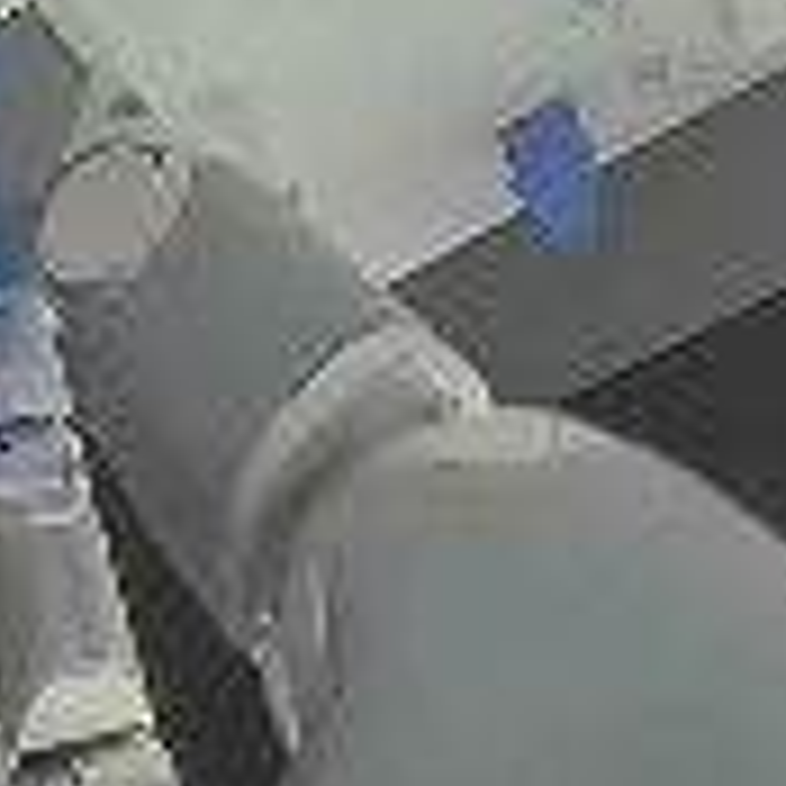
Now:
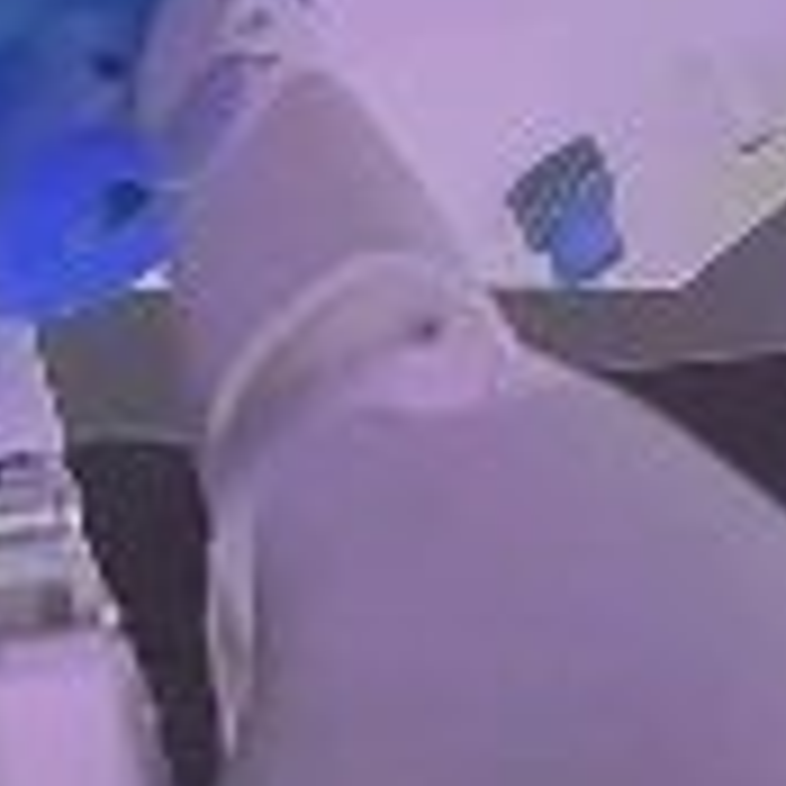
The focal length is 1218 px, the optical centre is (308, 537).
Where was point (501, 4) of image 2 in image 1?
out of view
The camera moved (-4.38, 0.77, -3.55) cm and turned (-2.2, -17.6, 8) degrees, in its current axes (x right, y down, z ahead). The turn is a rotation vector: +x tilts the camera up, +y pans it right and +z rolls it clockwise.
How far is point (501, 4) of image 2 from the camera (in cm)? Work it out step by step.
Match in image 1: out of view, so can't triangulate
Depth by eye ≈ 18.2 cm
